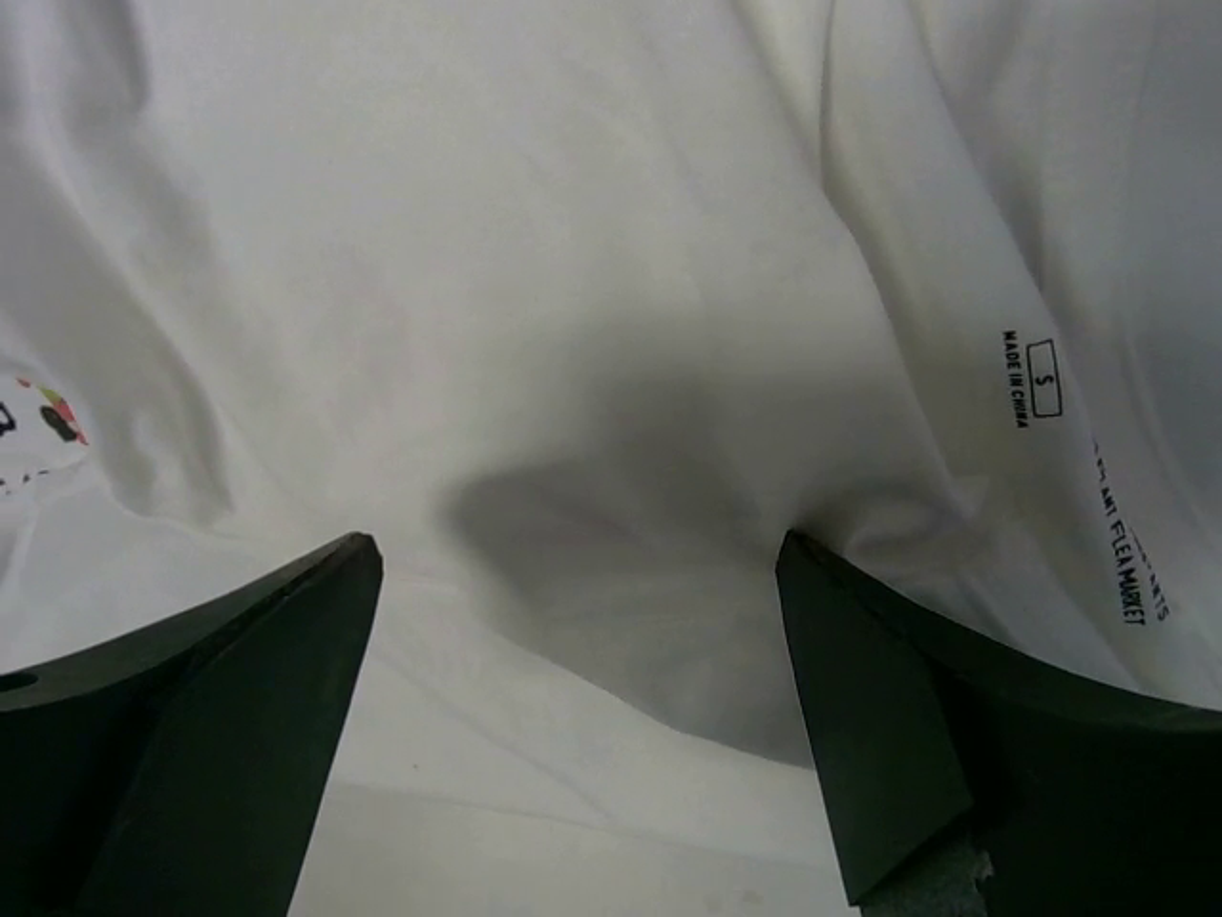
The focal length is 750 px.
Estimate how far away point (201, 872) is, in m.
0.086
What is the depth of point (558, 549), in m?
0.167
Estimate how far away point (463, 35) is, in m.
0.122
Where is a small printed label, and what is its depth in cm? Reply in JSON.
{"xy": [1033, 375], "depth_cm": 11.3}
